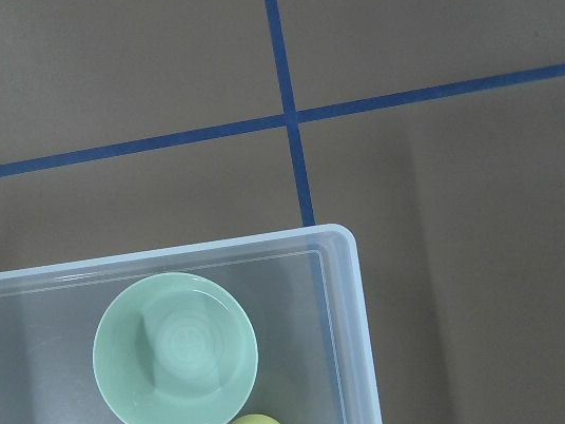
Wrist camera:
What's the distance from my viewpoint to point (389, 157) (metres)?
About 0.396 m from the camera.
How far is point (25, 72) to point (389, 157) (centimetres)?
About 31.0 cm.
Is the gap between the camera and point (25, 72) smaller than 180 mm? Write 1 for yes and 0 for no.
0
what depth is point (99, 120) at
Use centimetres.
The camera is 40.3 cm from point (99, 120).
